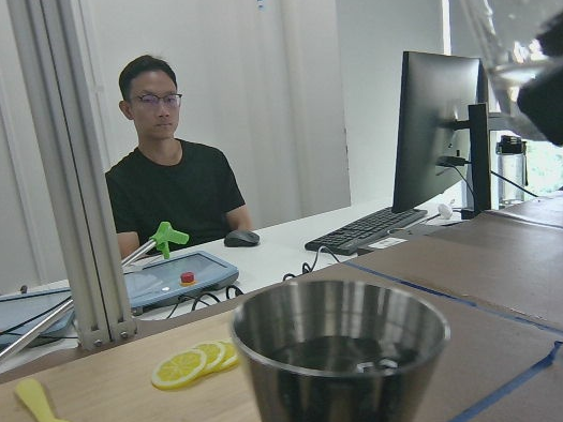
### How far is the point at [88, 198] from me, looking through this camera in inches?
23 in

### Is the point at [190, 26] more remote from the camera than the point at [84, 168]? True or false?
true

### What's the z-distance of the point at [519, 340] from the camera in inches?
21 in

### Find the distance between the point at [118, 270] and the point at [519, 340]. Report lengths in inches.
19 in

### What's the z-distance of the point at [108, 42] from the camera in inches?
96 in

